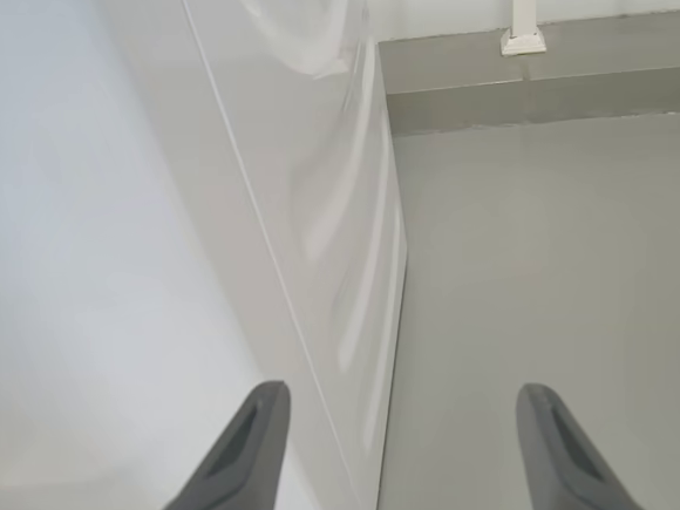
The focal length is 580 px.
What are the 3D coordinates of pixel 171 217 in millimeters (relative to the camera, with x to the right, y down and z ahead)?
(-55, -11, 200)

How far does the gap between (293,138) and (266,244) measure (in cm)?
7.6

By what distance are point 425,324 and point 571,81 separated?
0.522m

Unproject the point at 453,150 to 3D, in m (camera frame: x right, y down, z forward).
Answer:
(0.186, -0.165, 0.960)

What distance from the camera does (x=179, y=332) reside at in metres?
0.233

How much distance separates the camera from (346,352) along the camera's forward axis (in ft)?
1.345

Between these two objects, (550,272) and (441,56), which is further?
(441,56)

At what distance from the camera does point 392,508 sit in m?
0.479

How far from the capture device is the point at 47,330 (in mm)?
245

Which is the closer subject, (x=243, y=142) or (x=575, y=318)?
(x=243, y=142)

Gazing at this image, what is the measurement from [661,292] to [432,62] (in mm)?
629

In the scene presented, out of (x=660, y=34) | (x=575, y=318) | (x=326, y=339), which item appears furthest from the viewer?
(x=660, y=34)

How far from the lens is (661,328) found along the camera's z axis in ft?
1.881

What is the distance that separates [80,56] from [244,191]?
0.291 ft

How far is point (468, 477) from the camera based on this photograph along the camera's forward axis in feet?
1.587

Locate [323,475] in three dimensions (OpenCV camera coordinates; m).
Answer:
(-0.010, 0.129, 0.325)

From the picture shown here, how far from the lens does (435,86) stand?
3.313 ft

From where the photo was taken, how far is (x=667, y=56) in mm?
926

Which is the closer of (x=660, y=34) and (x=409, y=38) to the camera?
(x=660, y=34)

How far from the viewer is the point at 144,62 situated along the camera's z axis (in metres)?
0.185

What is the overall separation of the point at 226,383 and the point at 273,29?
172 mm

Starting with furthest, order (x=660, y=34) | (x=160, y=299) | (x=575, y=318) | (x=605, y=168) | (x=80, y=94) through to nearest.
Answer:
(x=660, y=34) → (x=605, y=168) → (x=575, y=318) → (x=160, y=299) → (x=80, y=94)

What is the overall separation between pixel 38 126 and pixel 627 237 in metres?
0.683
